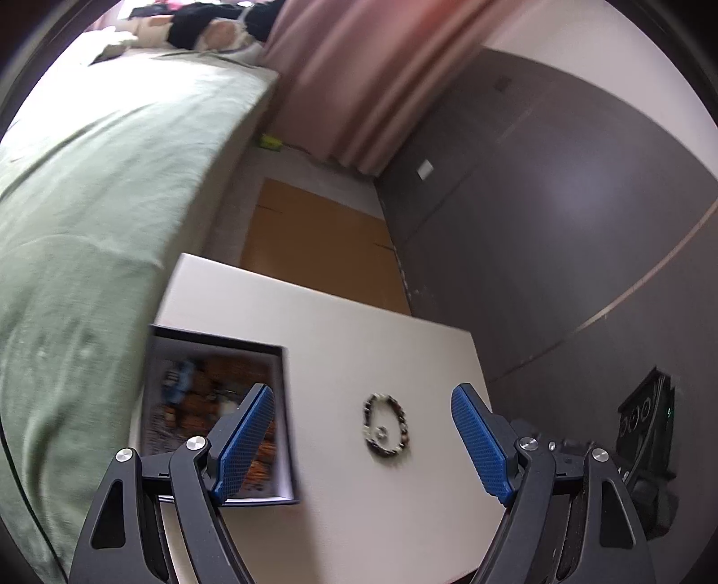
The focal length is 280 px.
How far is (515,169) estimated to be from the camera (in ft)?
2.418

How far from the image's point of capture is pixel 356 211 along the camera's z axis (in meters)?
1.306

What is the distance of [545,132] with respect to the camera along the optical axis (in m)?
0.622

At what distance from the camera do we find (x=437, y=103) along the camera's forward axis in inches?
45.33

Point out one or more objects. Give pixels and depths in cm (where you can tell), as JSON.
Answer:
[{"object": "white table", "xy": [359, 342], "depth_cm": 31.0}, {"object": "dark open box", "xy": [216, 418]}]

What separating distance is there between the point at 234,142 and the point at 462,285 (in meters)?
0.807

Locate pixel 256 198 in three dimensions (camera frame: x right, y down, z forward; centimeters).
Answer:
(-42.5, -46.0, 99.5)

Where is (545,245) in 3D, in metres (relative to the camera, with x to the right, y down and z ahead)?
(0.513, -0.187, 0.635)

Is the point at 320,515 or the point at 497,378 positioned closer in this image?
the point at 320,515

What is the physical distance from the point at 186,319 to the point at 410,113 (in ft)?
4.887

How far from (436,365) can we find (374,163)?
1.423 meters

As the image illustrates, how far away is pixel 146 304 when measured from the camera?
203 millimetres

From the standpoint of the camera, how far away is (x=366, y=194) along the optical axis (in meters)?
1.468

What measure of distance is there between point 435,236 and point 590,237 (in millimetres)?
627

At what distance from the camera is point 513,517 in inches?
1.77

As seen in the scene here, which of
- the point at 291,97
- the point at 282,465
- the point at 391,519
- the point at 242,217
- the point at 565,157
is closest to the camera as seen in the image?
the point at 282,465

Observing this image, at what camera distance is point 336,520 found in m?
0.187

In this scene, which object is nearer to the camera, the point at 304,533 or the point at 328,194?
the point at 304,533
